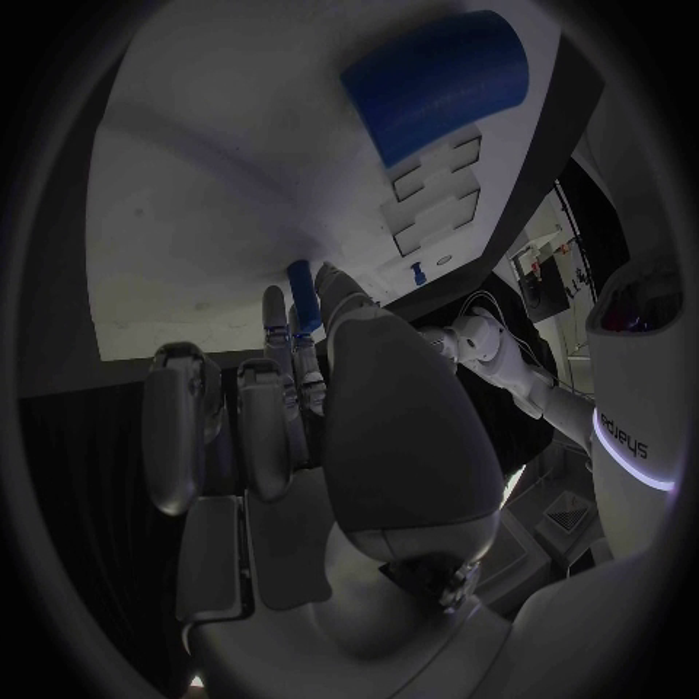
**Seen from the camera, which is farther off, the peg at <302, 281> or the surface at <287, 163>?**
The peg at <302, 281>.

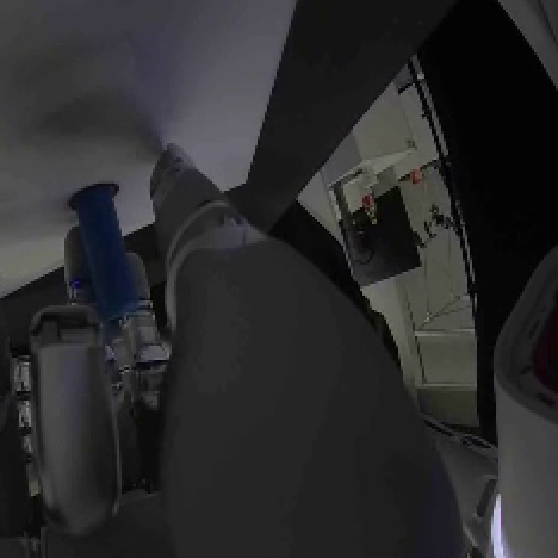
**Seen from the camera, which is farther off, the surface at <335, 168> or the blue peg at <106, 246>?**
The surface at <335, 168>.

